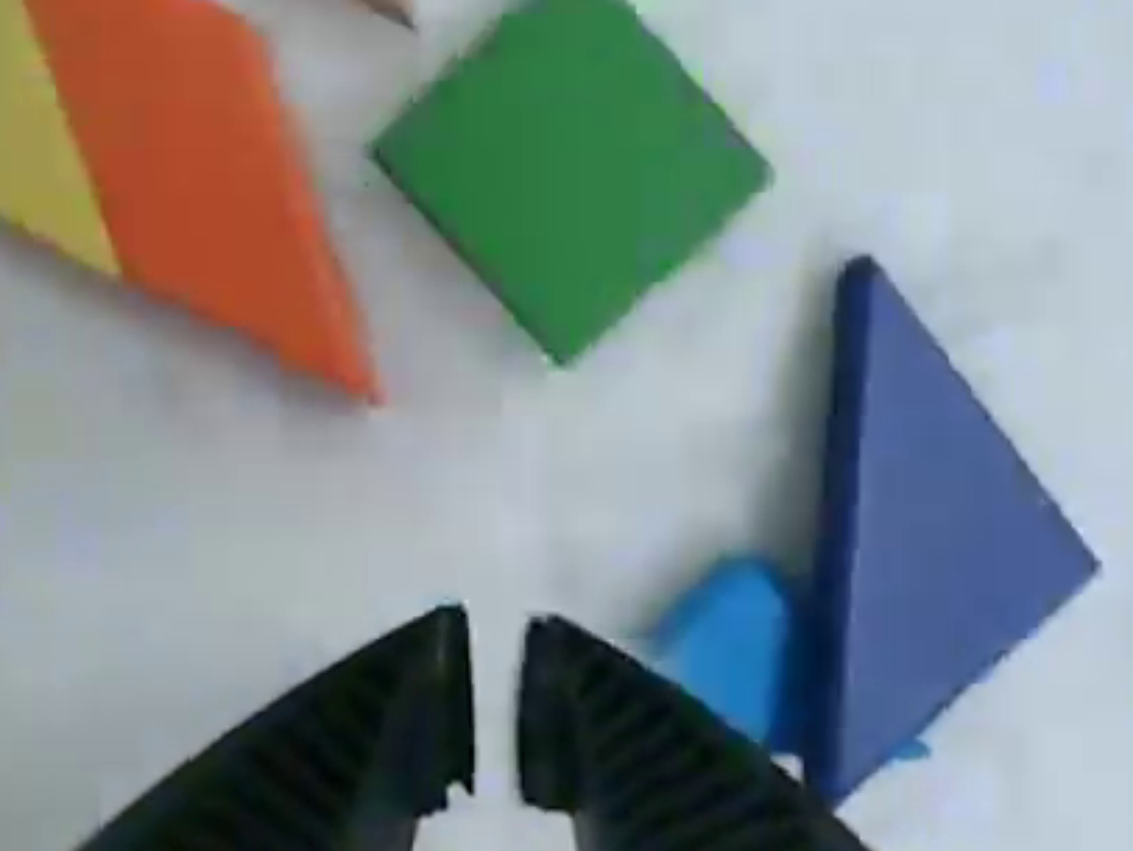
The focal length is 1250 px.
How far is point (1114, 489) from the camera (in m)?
0.164
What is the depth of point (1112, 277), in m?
0.161
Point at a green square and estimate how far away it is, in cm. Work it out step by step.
Pixel: (567, 154)
Edges: (474, 51), (671, 271)
Span in the image = √((671 − 474)² + (271 − 51)²) = 295 px
Actual span ≈ 3.5 cm
Distance from the camera = focal length × actual span / span in the image = 1250 × 3.5 / 295 = 14.8 cm
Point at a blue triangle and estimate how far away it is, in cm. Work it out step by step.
Pixel: (953, 551)
Edges: (821, 527), (1086, 548)
Span in the image = √((1086 − 821)² + (548 − 527)²) = 266 px
Actual span ≈ 3.3 cm
Distance from the camera = focal length × actual span / span in the image = 1250 × 3.3 / 266 = 15.5 cm
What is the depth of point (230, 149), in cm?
15.4
